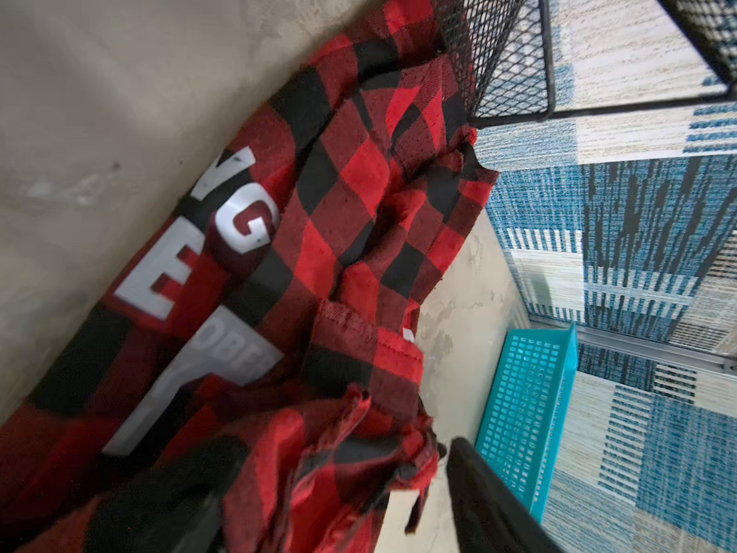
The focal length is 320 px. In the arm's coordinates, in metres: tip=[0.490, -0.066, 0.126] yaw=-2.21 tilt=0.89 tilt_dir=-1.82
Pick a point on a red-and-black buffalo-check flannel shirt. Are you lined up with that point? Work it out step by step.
Red-and-black buffalo-check flannel shirt: at (300, 445)
Where the gripper would land if lowered vertically: (207, 368)
Error right in the image ≈ 0.003 m
Error up in the image ≈ -0.011 m
Image right, in the arm's axes = (cos(yaw), sin(yaw)) = (cos(-2.21), sin(-2.21)) = (-0.597, -0.803)
Image up, in the arm's axes = (-sin(yaw), cos(yaw)) = (0.803, -0.597)
Move = error right × image right + error up × image up = 0.003 × (-0.597, -0.803) + (-0.011) × (0.803, -0.597) = (-0.011, 0.004) m
New position = tip + move = (0.490, -0.066) + (-0.011, 0.004) = (0.479, -0.062) m
Distance to move = √((-0.011)² + 0.004²) = 0.012 m
Lined up (within 0.02 m)? 0.012 < 0.02, so yes
